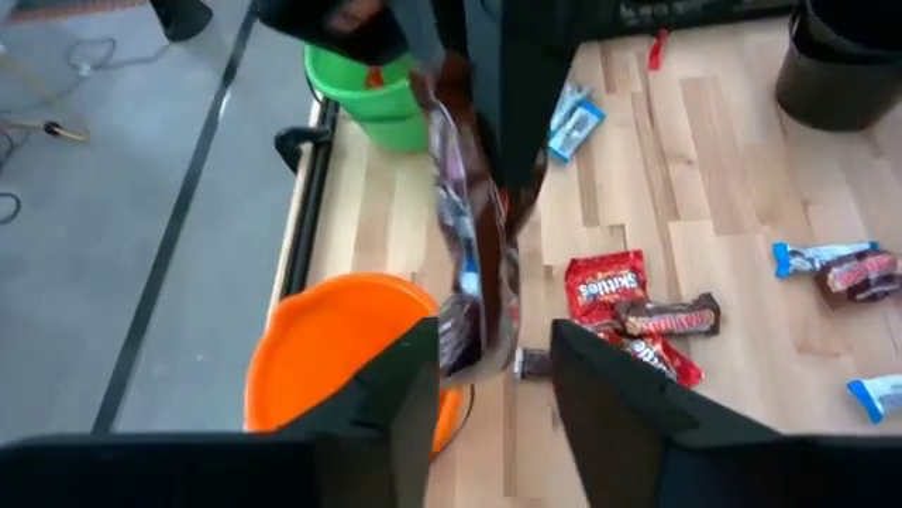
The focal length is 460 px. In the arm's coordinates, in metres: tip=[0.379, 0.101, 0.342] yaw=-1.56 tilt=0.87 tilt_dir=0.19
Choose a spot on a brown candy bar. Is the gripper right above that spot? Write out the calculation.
Brown candy bar: at (472, 268)
Where the gripper would land: (497, 338)
Gap right in the picture: about -0.004 m
Gap up in the picture: about 0.014 m
Picture right, in the arm's axes = (cos(yaw), sin(yaw)) = (cos(-1.56), sin(-1.56)) = (0.011, -1.000)
Picture up, in the arm's axes = (-sin(yaw), cos(yaw)) = (1.000, 0.011)
Move = gap right * picture right + gap up * picture up = -0.004 * (0.011, -1.000) + 0.014 * (1.000, 0.011) = (0.014, 0.004) m
Goal = tip + move = (0.379, 0.101) + (0.014, 0.004) = (0.393, 0.105) m
Length of the move = sqrt(0.014^2 + 0.004^2) = 0.015 m
Lined up (within 0.02 m)? 0.015 < 0.02, so yes
